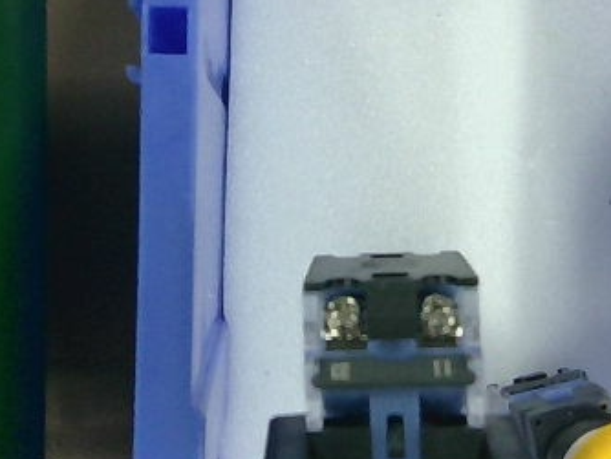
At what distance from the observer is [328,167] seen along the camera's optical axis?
0.29 meters

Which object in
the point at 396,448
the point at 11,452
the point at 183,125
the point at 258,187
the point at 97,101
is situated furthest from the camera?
the point at 97,101

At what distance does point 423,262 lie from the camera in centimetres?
16.6

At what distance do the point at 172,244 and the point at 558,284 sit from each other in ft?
0.54

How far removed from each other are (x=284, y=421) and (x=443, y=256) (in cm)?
4.4

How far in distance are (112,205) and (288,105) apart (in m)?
0.08

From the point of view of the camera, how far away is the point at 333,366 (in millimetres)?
154

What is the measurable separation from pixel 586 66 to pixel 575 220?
2.13 inches

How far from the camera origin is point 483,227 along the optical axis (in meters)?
0.29

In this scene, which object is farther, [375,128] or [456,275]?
[375,128]

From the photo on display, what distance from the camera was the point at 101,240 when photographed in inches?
12.44

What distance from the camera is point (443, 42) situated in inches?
11.37

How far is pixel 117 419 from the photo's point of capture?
0.32 m

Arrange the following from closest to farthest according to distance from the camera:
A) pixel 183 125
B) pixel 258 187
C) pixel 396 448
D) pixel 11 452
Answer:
pixel 396 448 < pixel 183 125 < pixel 11 452 < pixel 258 187

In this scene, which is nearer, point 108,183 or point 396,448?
point 396,448

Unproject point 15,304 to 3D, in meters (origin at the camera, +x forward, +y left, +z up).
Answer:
(0.248, 0.083, -0.021)

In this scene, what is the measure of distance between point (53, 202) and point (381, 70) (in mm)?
129

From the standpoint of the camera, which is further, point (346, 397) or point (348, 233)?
point (348, 233)

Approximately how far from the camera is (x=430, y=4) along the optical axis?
11.33 inches

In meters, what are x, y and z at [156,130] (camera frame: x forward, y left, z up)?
(0.177, 0.031, 0.021)

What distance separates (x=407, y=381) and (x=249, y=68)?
0.527 ft

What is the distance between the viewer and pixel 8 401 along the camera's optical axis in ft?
0.81

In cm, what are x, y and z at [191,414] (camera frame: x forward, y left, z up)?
(18.1, 2.4, -3.8)
